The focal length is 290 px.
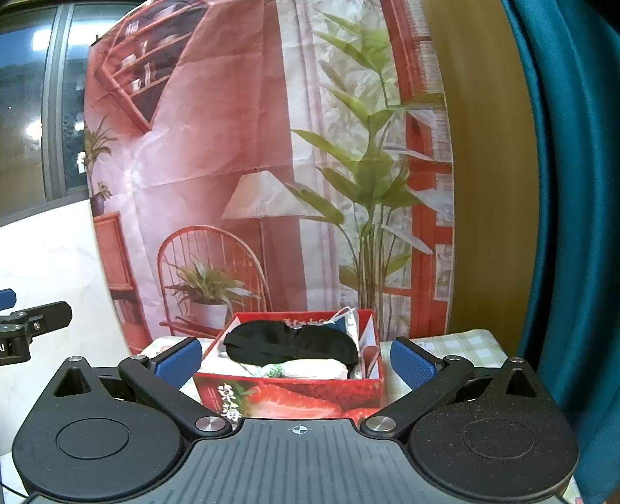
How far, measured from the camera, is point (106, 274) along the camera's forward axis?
1.050 m

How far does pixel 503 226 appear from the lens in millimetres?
600

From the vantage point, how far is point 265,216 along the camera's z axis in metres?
0.772

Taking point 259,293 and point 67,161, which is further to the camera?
point 67,161

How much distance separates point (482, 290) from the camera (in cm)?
66.9

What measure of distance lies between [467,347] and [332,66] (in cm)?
77.7

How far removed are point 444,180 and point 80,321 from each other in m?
1.497

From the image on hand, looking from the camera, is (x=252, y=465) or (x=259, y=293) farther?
(x=259, y=293)

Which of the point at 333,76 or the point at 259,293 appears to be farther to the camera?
the point at 259,293

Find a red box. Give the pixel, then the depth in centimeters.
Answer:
(294,399), 42.1 centimeters

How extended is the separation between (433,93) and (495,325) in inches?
25.71

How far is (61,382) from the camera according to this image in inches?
2.42

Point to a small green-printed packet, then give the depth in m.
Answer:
(273, 371), 0.433 m

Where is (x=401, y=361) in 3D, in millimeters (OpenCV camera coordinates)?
(46, 39, 114)

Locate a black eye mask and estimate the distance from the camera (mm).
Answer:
(290, 343), 481 mm

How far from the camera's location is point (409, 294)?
2.367 ft

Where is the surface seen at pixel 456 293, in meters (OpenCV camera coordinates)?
(0.437, 0.059, 0.693)

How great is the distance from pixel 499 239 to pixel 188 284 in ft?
3.111

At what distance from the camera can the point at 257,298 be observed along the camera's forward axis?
861mm

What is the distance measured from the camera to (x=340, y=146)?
65.8 cm

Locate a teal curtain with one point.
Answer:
[573,194]
